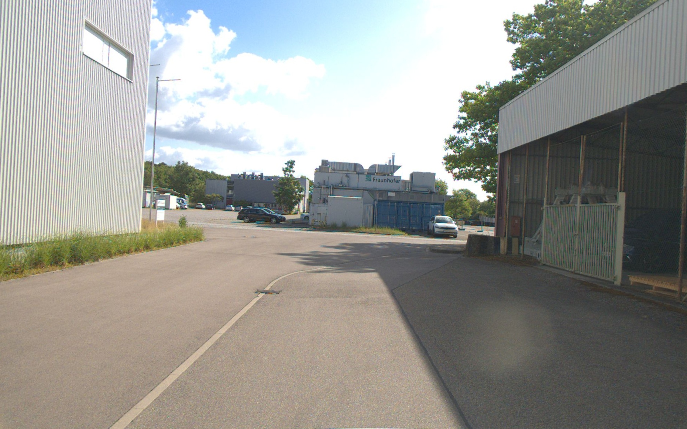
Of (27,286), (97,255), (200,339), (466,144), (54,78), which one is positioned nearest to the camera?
(200,339)

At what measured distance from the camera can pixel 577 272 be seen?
16.1 meters

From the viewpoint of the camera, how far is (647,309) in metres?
10.2

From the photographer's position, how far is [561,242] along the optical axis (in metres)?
17.5

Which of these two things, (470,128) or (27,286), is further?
(470,128)

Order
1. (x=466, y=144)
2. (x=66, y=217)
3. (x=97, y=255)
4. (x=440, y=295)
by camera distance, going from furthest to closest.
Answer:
(x=466, y=144) → (x=66, y=217) → (x=97, y=255) → (x=440, y=295)

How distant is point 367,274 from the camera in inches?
589

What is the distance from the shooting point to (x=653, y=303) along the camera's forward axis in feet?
35.2

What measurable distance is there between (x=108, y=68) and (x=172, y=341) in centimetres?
1600

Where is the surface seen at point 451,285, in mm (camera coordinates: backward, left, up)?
(-13050, -2365, -1482)

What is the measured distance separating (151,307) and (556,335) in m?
5.88

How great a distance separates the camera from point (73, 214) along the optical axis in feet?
59.5

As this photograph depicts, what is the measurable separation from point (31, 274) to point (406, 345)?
7764mm

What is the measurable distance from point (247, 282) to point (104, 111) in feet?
33.8

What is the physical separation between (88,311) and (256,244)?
52.0 feet

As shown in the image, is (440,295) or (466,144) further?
(466,144)

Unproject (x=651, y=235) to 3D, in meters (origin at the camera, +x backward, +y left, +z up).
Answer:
(-17.40, -9.02, -0.58)

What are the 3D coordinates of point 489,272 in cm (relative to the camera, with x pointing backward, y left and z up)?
(-1625, -399, -151)

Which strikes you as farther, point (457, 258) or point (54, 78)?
point (457, 258)

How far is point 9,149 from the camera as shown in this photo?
14.6 m

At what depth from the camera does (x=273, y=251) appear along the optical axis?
21.3 metres

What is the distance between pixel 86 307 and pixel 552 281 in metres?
10.4

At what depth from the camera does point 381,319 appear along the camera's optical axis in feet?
28.8
